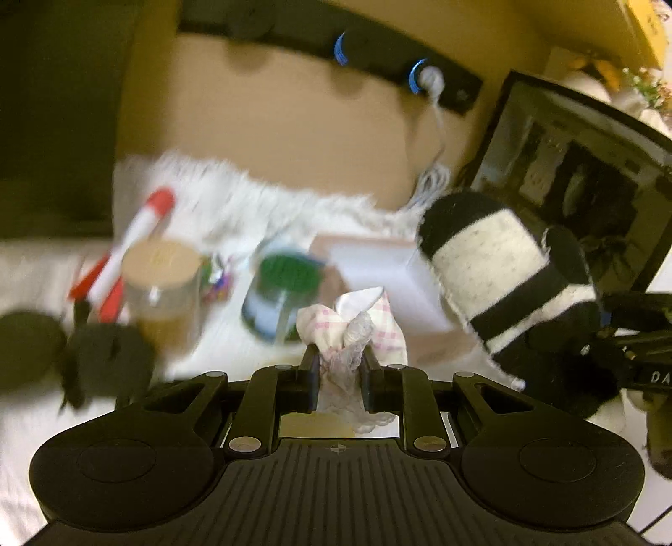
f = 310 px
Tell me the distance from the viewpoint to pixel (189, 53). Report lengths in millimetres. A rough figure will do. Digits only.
283
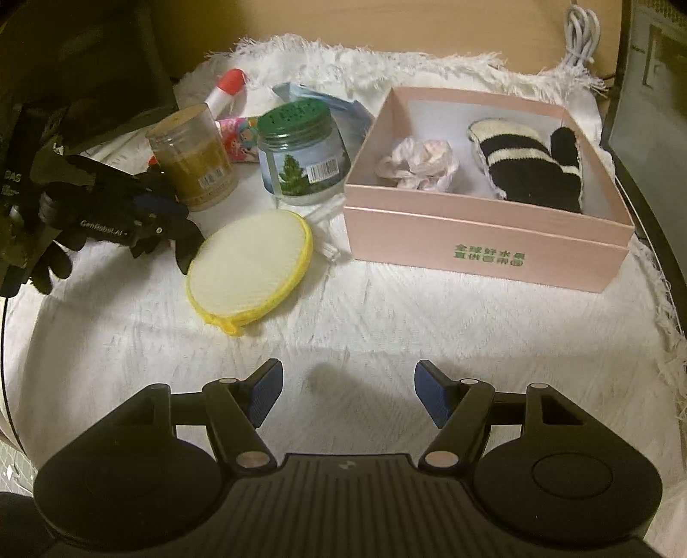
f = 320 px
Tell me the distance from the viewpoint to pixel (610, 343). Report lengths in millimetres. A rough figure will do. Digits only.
165
